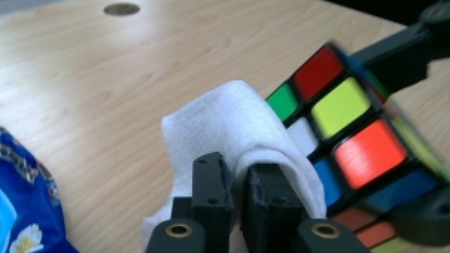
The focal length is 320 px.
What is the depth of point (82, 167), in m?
0.230
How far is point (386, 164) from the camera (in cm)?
10.2
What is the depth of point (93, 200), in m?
0.210
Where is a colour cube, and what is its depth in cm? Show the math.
Location: (328, 103)
Edges: (293, 74), (397, 204)
Span in pixels = √((397 - 293)² + (204 - 74)²) = 166 px
Physical span ≈ 6.5 cm
Depth = focal length · physical span / span in pixels = 320 · 6.5 / 166 = 12.5 cm
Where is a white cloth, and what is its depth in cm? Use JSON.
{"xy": [227, 124], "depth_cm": 10.9}
